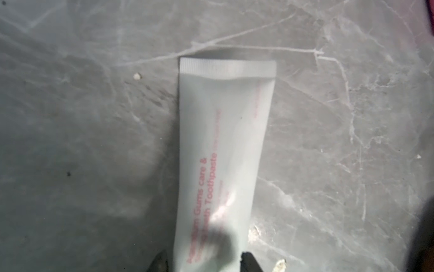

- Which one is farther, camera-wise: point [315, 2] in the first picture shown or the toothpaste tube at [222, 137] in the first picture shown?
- It's point [315, 2] in the first picture shown.
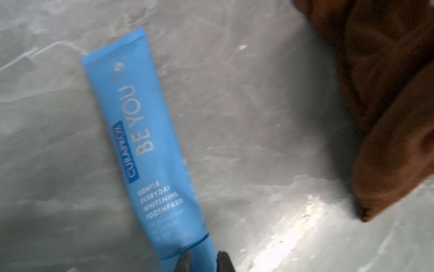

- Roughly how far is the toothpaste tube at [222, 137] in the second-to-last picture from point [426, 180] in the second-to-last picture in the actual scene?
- Just about 22.7 cm.
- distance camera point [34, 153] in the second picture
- Estimated at 12.5 cm.
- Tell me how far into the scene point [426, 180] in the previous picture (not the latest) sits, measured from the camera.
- Maybe 20.9 cm.
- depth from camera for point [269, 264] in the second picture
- Estimated at 12.6 cm.
